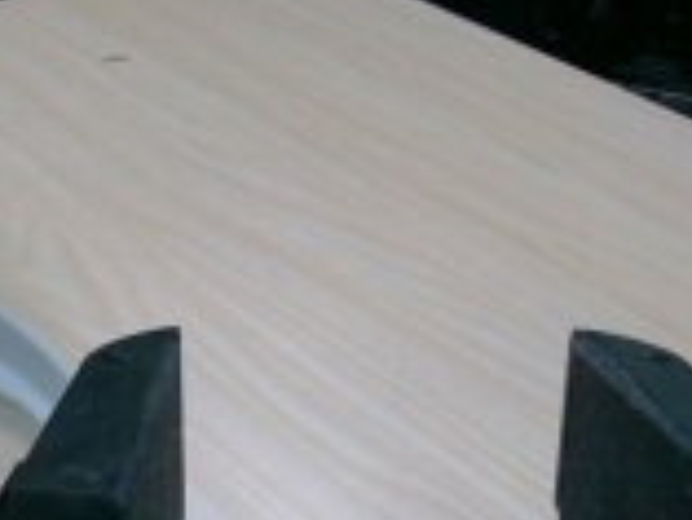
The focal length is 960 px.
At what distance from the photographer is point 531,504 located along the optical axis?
324 mm

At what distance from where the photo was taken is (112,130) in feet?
1.61

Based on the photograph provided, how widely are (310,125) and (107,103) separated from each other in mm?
109

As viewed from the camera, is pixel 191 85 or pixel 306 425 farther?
pixel 191 85

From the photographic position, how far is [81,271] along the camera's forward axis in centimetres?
39.8

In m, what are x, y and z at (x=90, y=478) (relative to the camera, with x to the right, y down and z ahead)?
(-0.019, 0.016, 0.068)

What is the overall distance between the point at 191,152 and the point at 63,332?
0.14m

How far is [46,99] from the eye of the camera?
509 mm

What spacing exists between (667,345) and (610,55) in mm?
1751

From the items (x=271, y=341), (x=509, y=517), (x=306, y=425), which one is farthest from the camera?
(x=271, y=341)

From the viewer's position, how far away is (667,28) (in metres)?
2.06

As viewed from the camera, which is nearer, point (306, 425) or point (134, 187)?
point (306, 425)

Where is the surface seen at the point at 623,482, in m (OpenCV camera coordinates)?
(0.026, 0.021, 0.091)

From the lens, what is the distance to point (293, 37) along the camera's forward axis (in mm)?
601

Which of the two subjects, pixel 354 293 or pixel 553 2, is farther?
pixel 553 2

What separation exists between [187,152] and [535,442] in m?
0.23

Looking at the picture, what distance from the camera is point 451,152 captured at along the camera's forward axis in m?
0.51

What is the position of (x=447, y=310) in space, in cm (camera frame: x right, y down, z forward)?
(4.2, 2.2, 40.4)

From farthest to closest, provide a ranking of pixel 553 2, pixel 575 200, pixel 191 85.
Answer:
pixel 553 2 > pixel 191 85 > pixel 575 200

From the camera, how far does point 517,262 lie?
438 millimetres

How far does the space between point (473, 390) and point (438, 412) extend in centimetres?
1.9

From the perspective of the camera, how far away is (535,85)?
580 millimetres

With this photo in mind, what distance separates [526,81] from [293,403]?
31.0cm
